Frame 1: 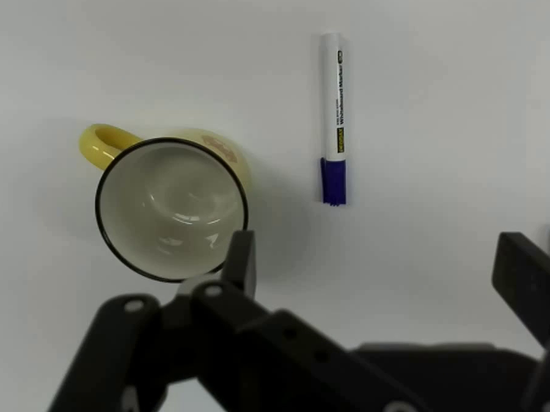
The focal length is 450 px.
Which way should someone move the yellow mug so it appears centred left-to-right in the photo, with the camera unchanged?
right
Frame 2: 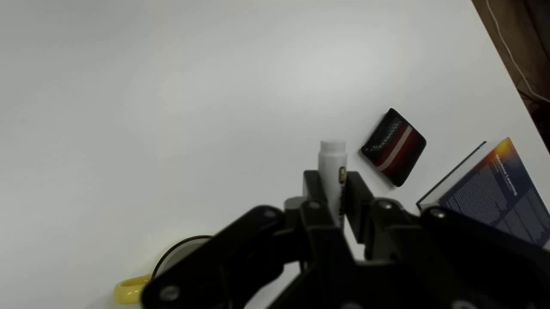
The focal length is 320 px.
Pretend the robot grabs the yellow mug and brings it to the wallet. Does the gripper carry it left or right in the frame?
right
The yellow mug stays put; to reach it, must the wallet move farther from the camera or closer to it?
closer
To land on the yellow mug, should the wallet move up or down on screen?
down
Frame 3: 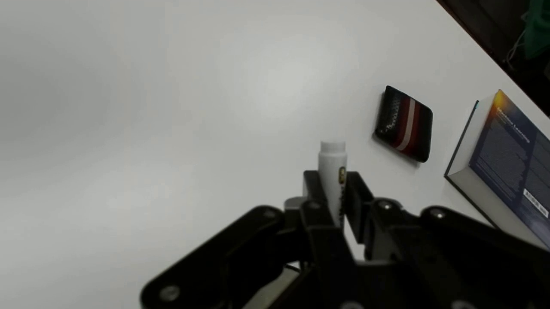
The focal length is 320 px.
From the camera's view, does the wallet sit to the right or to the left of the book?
left
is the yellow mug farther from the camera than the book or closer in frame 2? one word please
closer
